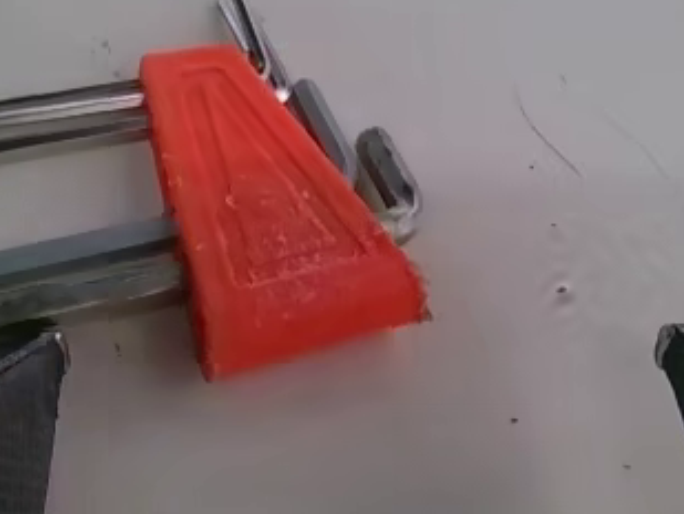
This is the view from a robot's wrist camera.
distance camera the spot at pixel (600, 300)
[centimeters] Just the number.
12.6
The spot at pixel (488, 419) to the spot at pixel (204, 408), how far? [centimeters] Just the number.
3.5
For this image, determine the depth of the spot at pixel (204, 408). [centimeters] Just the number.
10.1
